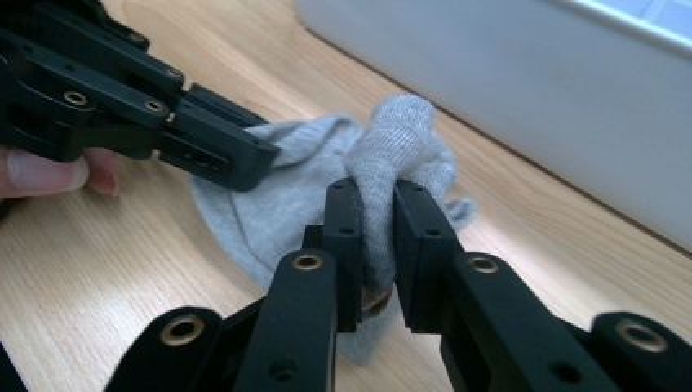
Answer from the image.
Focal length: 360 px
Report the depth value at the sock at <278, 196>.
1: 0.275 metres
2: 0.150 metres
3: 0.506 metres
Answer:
2
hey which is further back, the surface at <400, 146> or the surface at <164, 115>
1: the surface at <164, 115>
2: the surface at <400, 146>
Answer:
1
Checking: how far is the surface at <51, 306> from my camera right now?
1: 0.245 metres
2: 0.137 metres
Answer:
2
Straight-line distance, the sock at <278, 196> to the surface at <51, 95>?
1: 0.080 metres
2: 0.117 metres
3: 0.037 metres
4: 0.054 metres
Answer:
1
